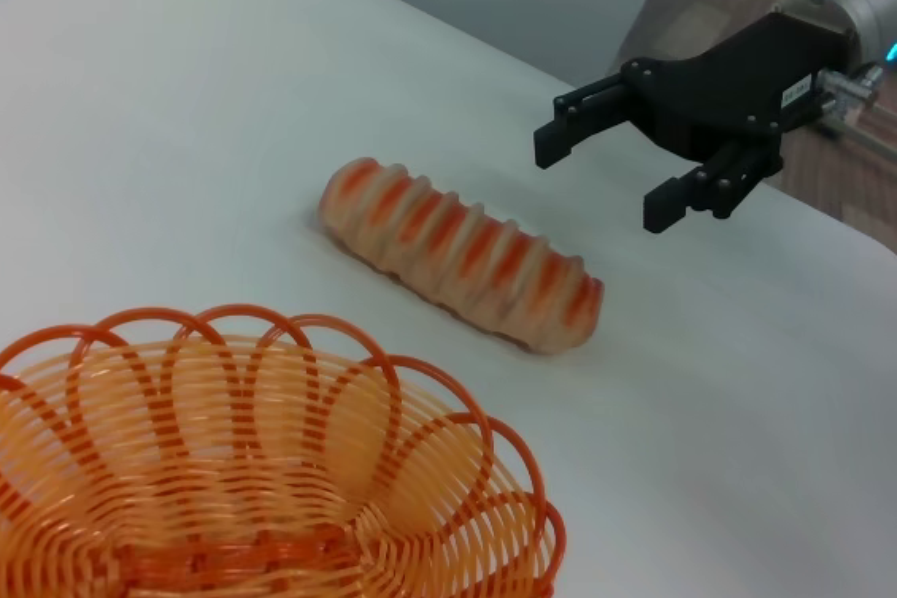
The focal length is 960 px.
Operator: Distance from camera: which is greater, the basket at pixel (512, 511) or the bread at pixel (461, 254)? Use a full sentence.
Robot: For the basket at pixel (512, 511) versus the bread at pixel (461, 254), the deeper object is the bread.
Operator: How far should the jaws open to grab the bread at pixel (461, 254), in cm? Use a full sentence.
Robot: To grasp the bread at pixel (461, 254), the gripper must open about 5.2 cm.
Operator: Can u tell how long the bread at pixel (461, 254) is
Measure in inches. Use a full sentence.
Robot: The real-world length of the bread at pixel (461, 254) comes to approximately 5.4 in.
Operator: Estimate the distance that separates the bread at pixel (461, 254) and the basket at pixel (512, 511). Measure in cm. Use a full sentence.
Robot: The estimated distance from the basket at pixel (512, 511) to the bread at pixel (461, 254) is 15.1 cm.
